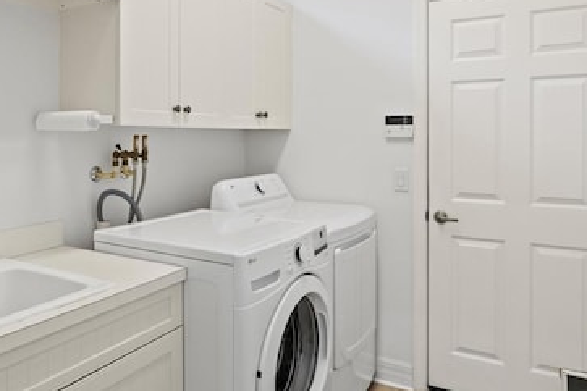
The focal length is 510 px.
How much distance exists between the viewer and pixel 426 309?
2827 mm

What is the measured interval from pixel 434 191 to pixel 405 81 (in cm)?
60

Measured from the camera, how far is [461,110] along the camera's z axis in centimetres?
264

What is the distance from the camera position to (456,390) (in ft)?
9.20

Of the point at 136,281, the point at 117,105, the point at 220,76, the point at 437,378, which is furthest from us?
the point at 437,378

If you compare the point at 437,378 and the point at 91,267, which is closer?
the point at 91,267

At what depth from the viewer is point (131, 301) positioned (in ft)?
4.91

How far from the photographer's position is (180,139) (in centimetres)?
268

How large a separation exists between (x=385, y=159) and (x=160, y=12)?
1.46 meters

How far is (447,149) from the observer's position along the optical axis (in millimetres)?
2698

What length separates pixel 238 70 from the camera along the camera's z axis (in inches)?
99.4

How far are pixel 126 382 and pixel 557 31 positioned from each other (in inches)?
91.2

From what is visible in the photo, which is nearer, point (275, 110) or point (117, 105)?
point (117, 105)

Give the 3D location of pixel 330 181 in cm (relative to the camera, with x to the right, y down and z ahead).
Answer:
(20, -9, 300)

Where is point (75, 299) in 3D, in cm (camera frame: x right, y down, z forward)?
(-58, 27, 134)

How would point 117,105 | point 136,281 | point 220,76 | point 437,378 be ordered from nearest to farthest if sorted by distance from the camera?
point 136,281 → point 117,105 → point 220,76 → point 437,378

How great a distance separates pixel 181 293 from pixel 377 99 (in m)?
1.62

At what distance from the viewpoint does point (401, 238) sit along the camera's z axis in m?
2.85

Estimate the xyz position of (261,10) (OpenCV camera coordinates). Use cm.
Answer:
(-18, -101, 268)

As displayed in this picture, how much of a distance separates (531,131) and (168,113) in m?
1.69

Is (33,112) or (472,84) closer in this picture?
(33,112)

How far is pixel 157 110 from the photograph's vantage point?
2.00m

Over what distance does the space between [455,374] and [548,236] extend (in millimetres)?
840
